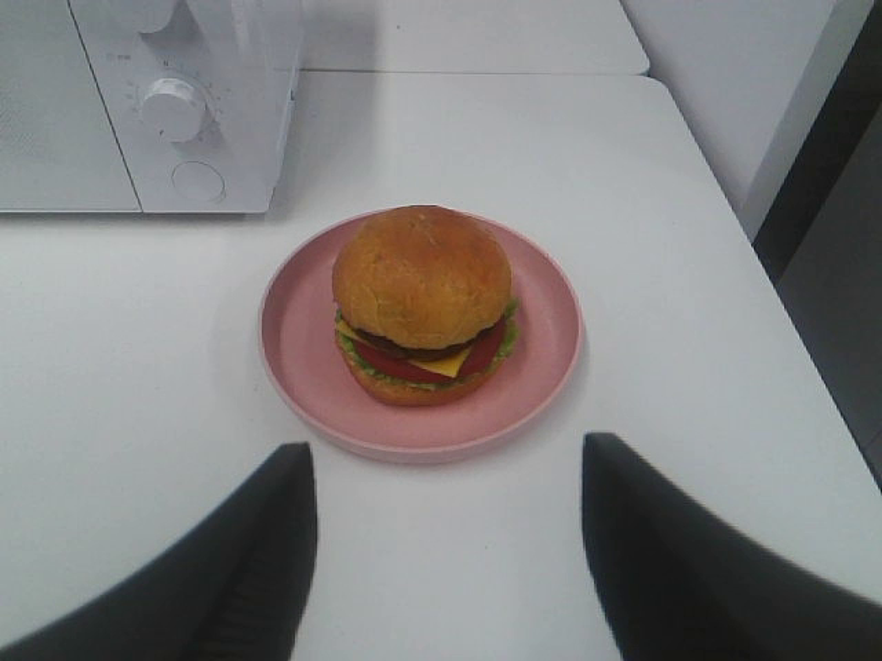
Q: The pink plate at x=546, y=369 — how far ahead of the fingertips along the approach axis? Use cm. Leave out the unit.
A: 29.0
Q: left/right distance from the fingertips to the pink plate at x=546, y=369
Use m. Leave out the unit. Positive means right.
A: 0.073
